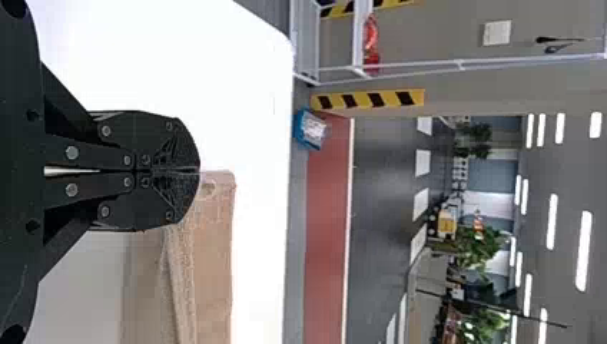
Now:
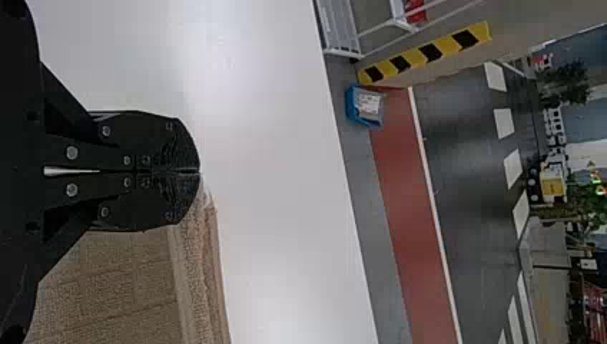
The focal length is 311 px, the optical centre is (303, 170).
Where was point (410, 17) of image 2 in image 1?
[366, 69]
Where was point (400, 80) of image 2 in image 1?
[345, 113]
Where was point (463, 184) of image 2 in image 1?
[377, 211]
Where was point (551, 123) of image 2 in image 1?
[458, 170]
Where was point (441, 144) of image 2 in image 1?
[368, 173]
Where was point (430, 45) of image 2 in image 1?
[377, 94]
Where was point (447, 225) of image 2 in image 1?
[355, 246]
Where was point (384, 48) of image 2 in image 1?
[339, 83]
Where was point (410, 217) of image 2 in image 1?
[326, 235]
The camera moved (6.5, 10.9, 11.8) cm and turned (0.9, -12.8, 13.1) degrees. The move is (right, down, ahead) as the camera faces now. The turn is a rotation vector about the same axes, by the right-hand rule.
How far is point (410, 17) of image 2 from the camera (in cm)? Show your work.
Match in image 1: (366, 69)
Lens distortion: small
With the camera's turn undone = (366, 69) rotated by (-0.9, 12.8, -13.1) degrees = (415, 47)
Shift in y = 47 - 17 = 30 px
Pixels from centre = 47 - 170 = -123 px
Depth = (focal length · move down - pixels from centre · move ahead) / shift = (311 · 10.9 - (-123) · 11.8) / 30 = (3389.9 - (-1451.4)) / 30 = 4841.3 / 30 = 161.4 cm
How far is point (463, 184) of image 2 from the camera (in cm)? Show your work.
Match in image 1: (377, 211)
Lens distortion: small
With the camera's turn undone = (377, 211) rotated by (-0.9, 12.8, -13.1) degrees = (465, 192)
Shift in y = 192 - 184 = 8 px, too small to triangulate
Depth ≈ 365.4 cm
